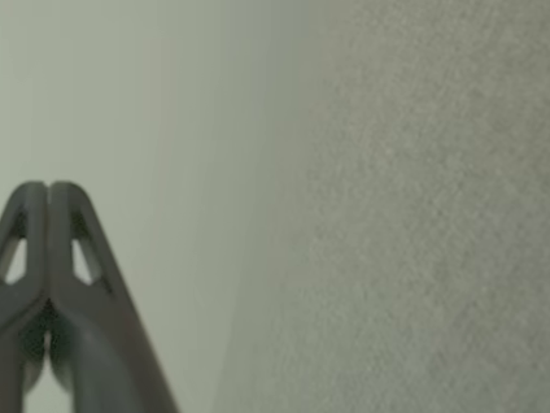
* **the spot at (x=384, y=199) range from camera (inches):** 11.7
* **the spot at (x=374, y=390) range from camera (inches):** 12.0
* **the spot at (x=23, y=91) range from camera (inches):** 26.9
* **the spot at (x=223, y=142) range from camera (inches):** 31.4
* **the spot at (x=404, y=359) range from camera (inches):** 11.1
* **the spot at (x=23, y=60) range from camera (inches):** 26.0
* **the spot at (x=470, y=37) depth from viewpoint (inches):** 9.6
